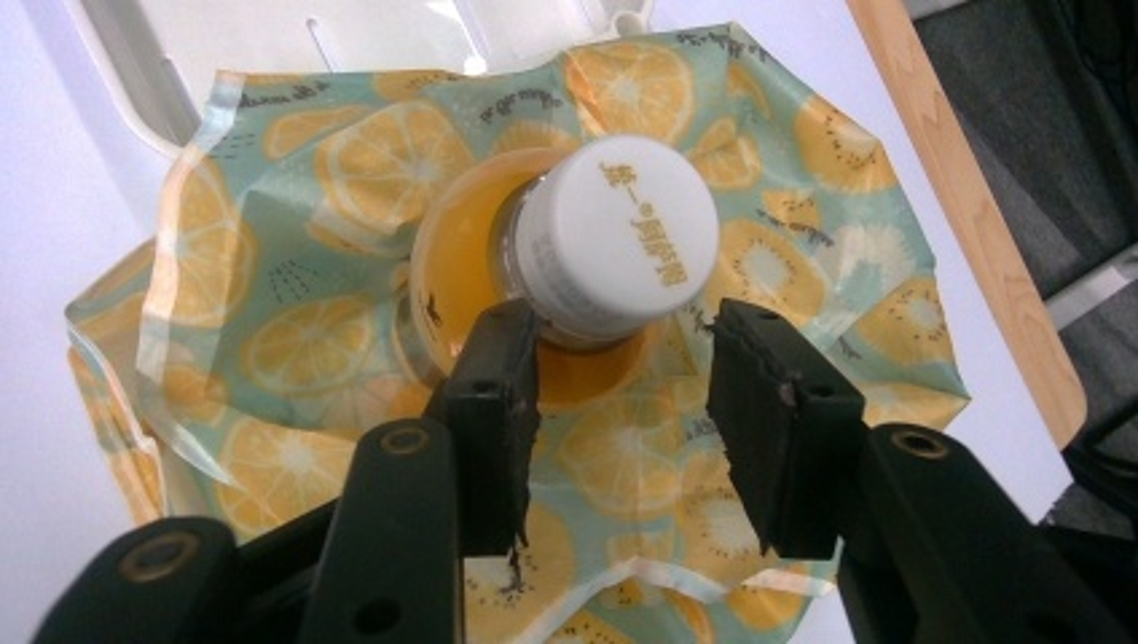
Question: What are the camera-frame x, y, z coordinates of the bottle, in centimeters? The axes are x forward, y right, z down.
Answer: 11.6, -2.2, -1.3

